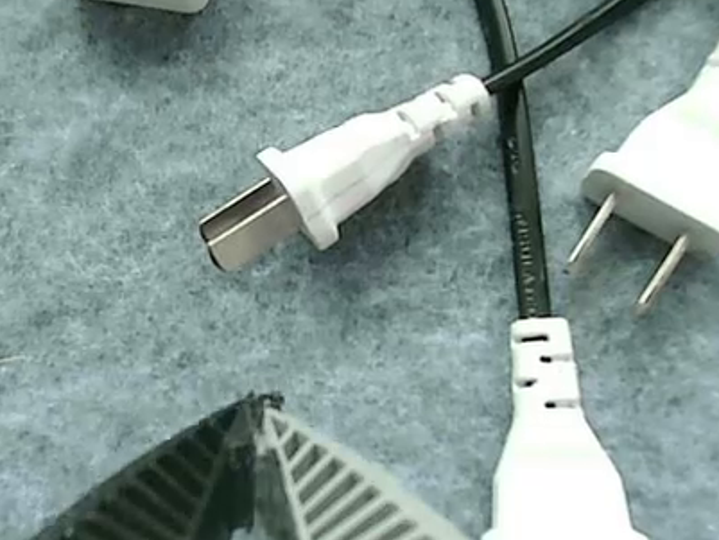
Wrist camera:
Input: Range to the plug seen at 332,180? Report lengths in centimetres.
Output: It's about 12.9 centimetres away.
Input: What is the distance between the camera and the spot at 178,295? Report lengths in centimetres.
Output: I'd say 14.7 centimetres.
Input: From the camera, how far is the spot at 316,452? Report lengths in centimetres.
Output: Close to 11.5 centimetres.
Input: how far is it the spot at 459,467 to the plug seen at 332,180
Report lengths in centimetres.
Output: Around 5.3 centimetres, point to point.
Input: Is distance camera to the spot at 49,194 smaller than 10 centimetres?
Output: no
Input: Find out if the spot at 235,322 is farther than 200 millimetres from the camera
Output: no
